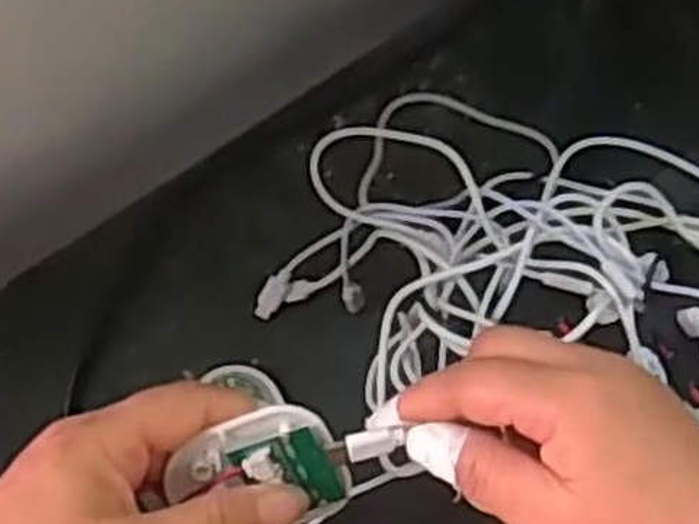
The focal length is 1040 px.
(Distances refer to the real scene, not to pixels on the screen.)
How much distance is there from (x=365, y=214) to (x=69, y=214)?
225mm

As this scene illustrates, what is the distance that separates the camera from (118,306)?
22.02 inches

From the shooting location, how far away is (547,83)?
55.1 centimetres

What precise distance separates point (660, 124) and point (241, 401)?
32.2 cm

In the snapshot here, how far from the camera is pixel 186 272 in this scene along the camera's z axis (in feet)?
1.845

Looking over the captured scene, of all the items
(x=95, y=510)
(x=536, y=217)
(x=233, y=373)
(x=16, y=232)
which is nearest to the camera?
(x=95, y=510)

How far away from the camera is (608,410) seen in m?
0.305

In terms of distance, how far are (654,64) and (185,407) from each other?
1.139 feet

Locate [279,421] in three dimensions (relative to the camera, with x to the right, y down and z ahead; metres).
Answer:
(-0.022, 0.052, 0.343)

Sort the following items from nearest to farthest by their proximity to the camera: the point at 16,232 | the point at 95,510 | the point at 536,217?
the point at 95,510
the point at 536,217
the point at 16,232

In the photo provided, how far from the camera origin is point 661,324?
18.11 inches

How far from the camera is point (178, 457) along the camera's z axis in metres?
0.350

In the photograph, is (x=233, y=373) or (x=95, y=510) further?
(x=233, y=373)

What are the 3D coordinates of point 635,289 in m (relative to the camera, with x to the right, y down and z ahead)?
(0.118, 0.011, 0.422)

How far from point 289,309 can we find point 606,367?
257 millimetres

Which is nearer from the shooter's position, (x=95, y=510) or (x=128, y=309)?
(x=95, y=510)

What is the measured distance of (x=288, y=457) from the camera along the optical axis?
0.343m

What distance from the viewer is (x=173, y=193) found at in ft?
1.861

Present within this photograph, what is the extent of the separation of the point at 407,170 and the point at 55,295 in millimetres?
188

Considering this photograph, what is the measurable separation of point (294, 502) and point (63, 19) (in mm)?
276

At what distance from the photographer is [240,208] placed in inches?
22.24

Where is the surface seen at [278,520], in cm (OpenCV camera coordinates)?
(-2.3, 8.4, 33.7)
